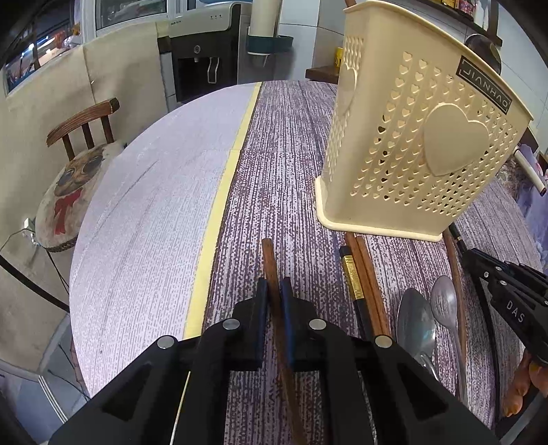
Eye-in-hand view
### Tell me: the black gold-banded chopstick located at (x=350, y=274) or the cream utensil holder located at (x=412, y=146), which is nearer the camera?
The cream utensil holder.

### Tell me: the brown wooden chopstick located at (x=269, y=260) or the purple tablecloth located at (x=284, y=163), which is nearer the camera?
The brown wooden chopstick.

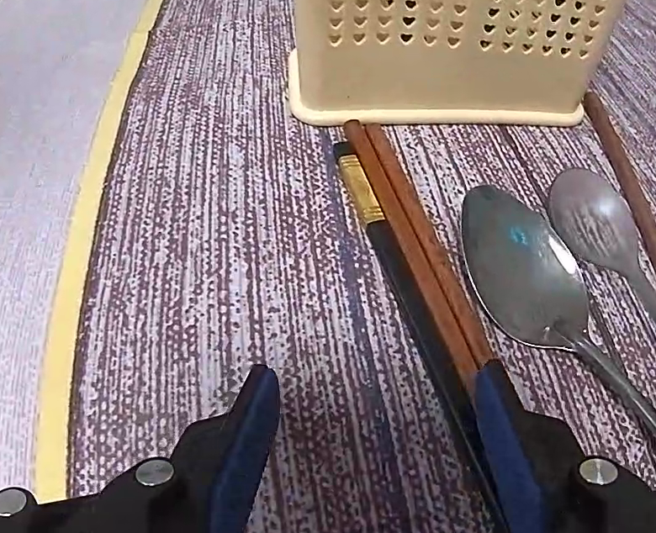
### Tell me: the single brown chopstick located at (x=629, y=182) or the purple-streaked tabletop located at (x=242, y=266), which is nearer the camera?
The purple-streaked tabletop.

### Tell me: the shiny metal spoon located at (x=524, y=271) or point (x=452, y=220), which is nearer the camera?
The shiny metal spoon located at (x=524, y=271).

